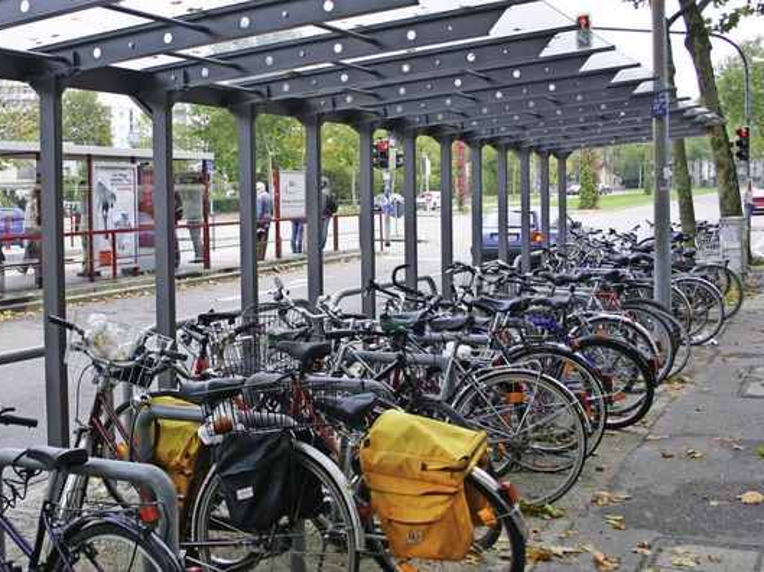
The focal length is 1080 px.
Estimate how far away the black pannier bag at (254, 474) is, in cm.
385.7
